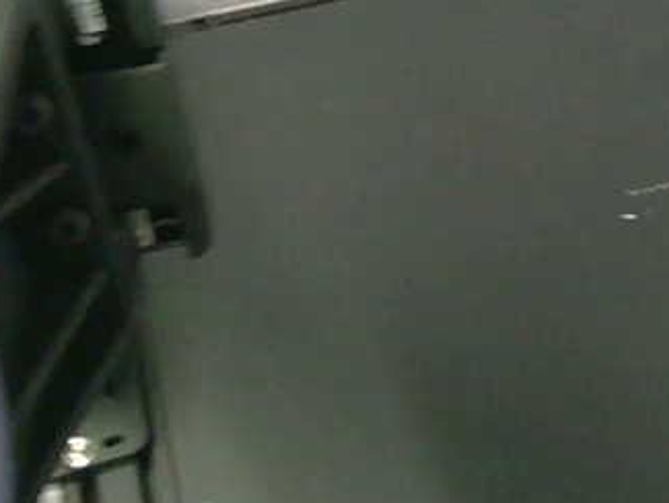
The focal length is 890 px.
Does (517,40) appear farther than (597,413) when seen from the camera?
Yes

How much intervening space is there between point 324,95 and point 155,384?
0.799ft

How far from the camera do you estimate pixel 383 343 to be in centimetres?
53.1

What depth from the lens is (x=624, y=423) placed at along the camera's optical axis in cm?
48.6

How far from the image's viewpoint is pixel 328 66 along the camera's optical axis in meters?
0.672

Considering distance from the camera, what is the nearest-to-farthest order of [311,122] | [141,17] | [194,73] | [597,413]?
[141,17] < [597,413] < [311,122] < [194,73]

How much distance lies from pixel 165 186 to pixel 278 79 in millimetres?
503

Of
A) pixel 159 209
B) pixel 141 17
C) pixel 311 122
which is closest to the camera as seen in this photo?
pixel 141 17

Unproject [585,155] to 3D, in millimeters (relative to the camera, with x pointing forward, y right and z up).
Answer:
(600, 175, 66)

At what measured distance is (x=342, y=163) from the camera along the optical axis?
0.614 metres

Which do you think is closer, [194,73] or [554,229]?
[554,229]

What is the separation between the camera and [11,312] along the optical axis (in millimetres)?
153

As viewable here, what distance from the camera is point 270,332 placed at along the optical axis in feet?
1.779

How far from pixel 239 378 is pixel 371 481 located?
9.8 cm

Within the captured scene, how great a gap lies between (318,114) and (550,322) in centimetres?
23.1

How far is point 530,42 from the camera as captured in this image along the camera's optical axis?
67.0 centimetres

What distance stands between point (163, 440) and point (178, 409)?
0.019 metres

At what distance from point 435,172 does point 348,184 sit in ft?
0.194

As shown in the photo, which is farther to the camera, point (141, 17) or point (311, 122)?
point (311, 122)

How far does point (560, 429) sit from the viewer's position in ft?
1.601

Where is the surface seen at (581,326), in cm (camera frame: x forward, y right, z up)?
(52.3, 14.9, -4.5)

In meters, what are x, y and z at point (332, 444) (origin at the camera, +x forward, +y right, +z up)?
(0.498, 0.001, -0.104)

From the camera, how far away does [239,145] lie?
0.632 metres
